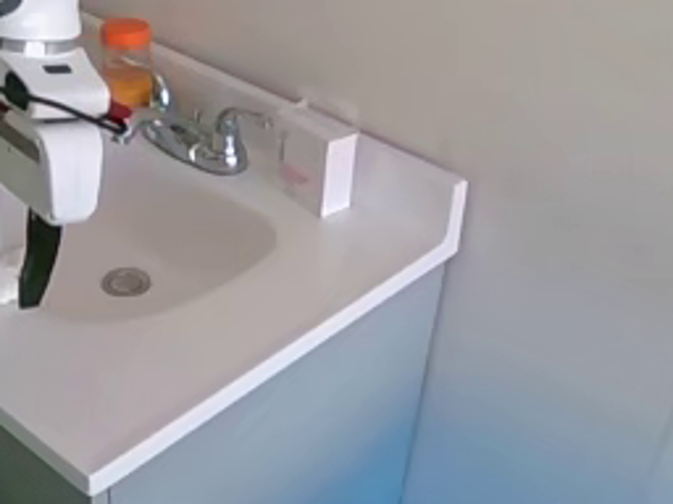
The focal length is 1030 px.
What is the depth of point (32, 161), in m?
0.78
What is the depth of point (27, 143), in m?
0.79
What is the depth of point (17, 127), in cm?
79.6
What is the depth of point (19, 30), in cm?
75.3
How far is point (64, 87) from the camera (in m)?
0.75
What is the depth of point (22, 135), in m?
0.79
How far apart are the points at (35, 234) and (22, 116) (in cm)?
9.8
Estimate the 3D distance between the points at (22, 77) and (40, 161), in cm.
6.4
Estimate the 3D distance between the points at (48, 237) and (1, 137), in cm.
8.7
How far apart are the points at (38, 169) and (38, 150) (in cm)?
1.4
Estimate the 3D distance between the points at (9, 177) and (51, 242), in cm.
6.1
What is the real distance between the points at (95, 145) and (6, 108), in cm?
8.1
